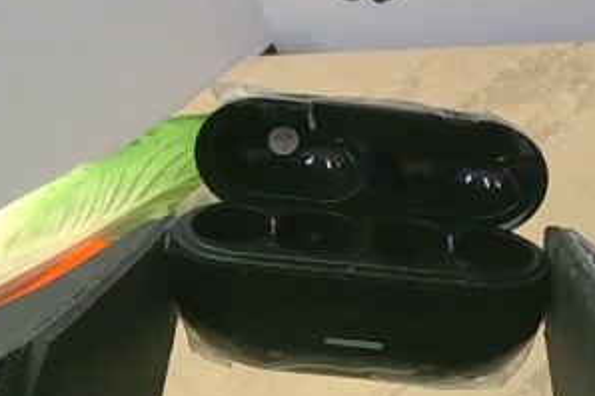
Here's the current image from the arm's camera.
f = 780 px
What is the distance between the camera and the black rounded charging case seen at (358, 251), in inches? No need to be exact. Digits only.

5

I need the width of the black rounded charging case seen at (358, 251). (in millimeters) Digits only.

64

